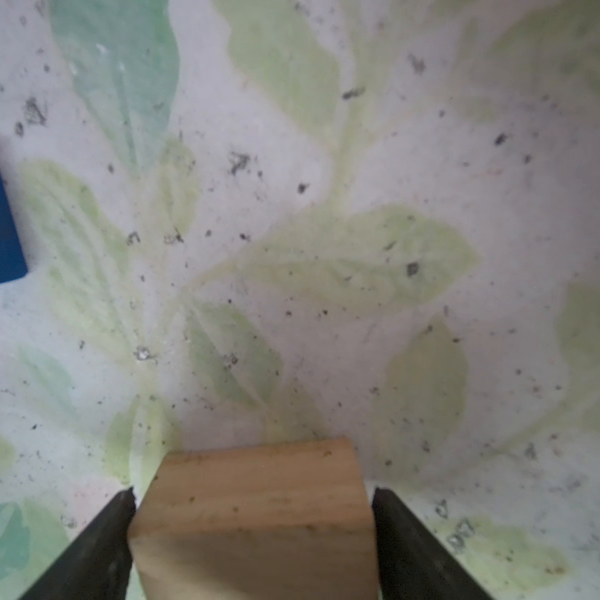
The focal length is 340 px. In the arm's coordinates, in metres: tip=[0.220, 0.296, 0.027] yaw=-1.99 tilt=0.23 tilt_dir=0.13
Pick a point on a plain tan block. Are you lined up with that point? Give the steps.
Plain tan block: at (253, 514)
Spot straight below the gripper: (250, 509)
Offset right in the image: about 0.002 m
Offset up in the image: about 0.010 m
Image right, in the arm's axes = (cos(yaw), sin(yaw)) = (cos(-1.99), sin(-1.99)) = (-0.407, -0.913)
Image up, in the arm's axes = (-sin(yaw), cos(yaw)) = (0.913, -0.407)
Move = offset right * image right + offset up * image up = 0.002 * (-0.407, -0.913) + 0.010 * (0.913, -0.407) = (0.008, -0.006) m
Goal = tip + move = (0.220, 0.296) + (0.008, -0.006) = (0.228, 0.290) m
Length of the move = sqrt(0.008^2 + (-0.006)^2) = 0.010 m
Lined up (within 0.02 m)? 0.010 < 0.02, so yes
